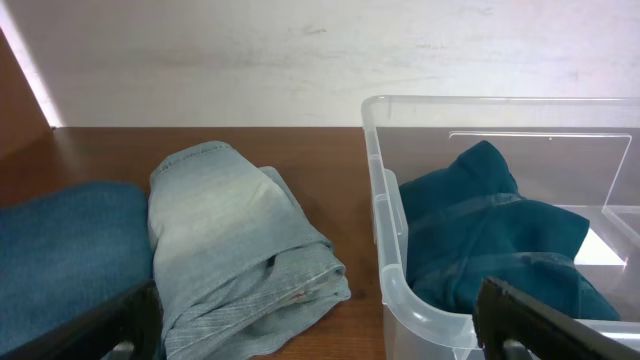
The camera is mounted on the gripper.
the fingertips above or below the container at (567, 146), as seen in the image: below
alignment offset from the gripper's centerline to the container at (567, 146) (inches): 11 to the right, then 2 down
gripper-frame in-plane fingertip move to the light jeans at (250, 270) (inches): 2 to the left, then 4 down
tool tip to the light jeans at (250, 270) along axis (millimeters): 131
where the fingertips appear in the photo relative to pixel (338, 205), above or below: below
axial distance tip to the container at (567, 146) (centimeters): 27
